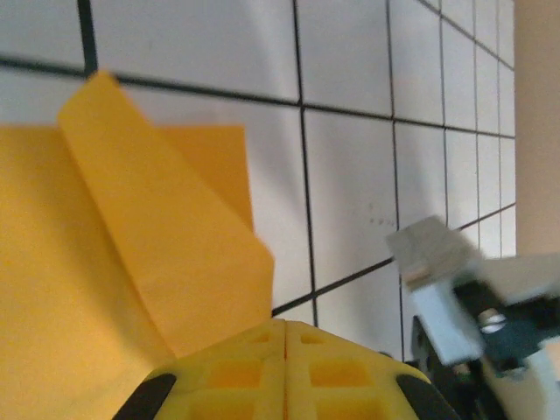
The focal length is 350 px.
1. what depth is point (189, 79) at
~132 millimeters
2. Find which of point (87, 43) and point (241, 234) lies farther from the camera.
point (241, 234)
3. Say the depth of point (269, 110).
~162 millimeters
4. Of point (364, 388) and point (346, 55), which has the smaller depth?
point (364, 388)
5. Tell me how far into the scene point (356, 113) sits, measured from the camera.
~214 millimeters
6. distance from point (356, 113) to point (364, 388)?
~183 millimeters
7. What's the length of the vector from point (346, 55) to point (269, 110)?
~77 millimeters
